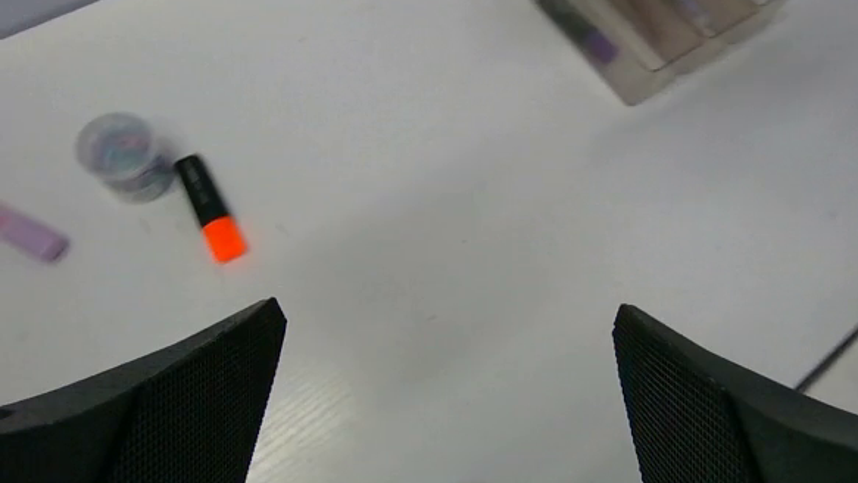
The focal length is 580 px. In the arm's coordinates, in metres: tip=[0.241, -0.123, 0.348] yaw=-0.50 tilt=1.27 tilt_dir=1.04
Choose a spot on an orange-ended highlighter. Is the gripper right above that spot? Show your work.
Orange-ended highlighter: pixel (221, 231)
Spot straight below the gripper: (419, 424)
Offset right in the image ≈ -0.176 m
Offset up in the image ≈ 0.151 m
Image right, in the arm's axes = (cos(yaw), sin(yaw)) = (cos(-0.50), sin(-0.50)) = (0.878, -0.479)
Image up, in the arm's axes = (-sin(yaw), cos(yaw)) = (0.479, 0.878)
Move = offset right × image right + offset up × image up = -0.176 × (0.878, -0.479) + 0.151 × (0.479, 0.878) = (-0.082, 0.217) m
New position = tip + move = (0.241, -0.123) + (-0.082, 0.217) = (0.159, 0.094) m
Length of the move = √((-0.082)² + 0.217²) = 0.232 m
Lined up (within 0.02 m)? 0.232 ≥ 0.02, so no
